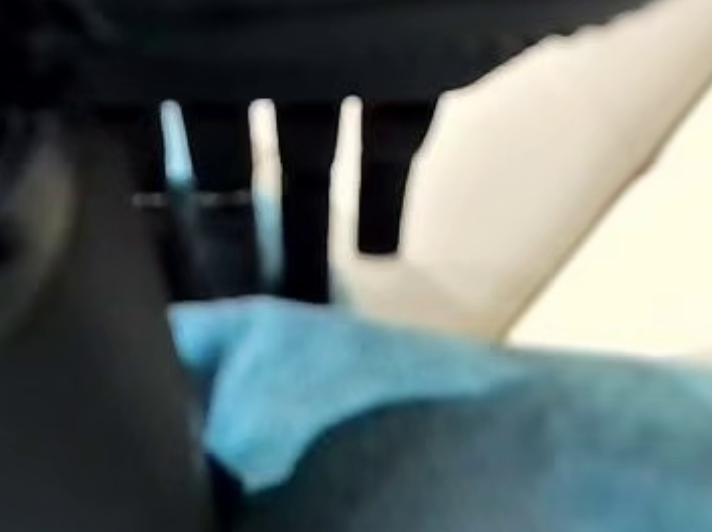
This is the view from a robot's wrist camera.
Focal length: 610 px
If I'm looking through this camera, how far away is the surface at <386, 343> (inches)?

4.2 inches

how far away is the surface at <624, 363> from the camera in this shot
(Unit: inches)

4.8 inches

Could you estimate how far the surface at <604, 371> is from the camera (inches)?

5.0 inches

